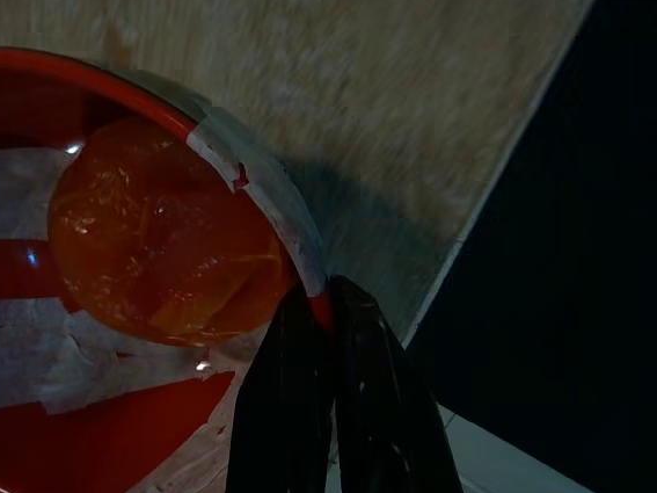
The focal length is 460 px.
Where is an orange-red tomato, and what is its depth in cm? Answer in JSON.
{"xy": [172, 259], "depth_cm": 11.3}
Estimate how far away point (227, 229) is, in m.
0.107
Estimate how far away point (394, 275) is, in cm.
16.1
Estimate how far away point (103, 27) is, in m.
0.178
